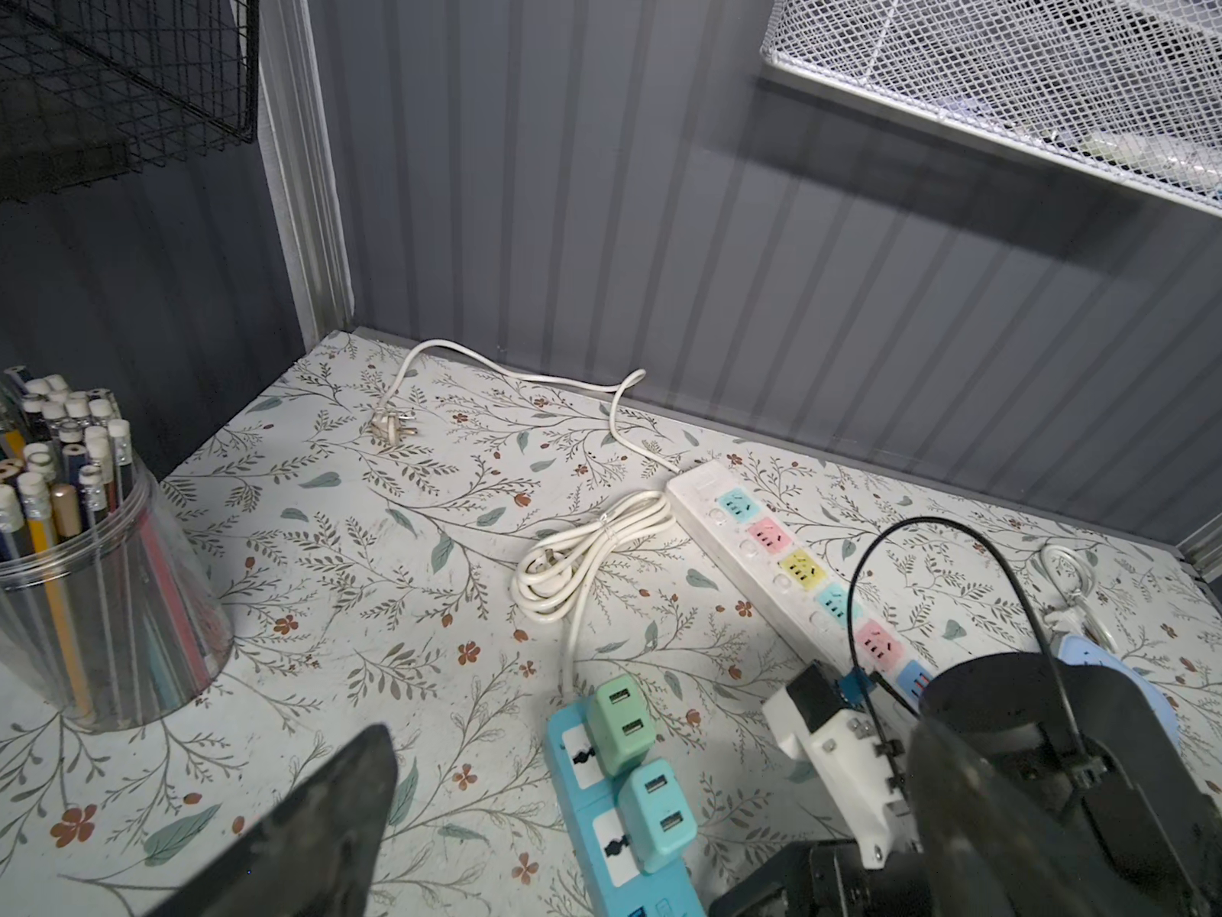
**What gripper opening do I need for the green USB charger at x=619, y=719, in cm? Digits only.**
3.8

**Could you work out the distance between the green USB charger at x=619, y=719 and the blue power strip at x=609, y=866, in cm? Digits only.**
7.1

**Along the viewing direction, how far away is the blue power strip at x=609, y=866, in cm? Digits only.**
28.4

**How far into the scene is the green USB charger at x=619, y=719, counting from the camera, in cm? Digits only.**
29.6

